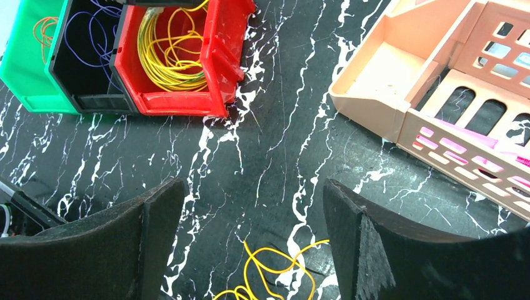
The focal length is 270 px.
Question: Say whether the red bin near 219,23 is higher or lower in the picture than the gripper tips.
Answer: Higher

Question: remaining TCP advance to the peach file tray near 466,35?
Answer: 10.1cm

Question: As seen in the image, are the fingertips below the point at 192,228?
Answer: No

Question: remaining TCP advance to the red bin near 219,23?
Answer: 18.2cm

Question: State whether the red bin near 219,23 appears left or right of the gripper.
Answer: Left

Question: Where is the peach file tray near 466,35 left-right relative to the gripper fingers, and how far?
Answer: 15.2cm right

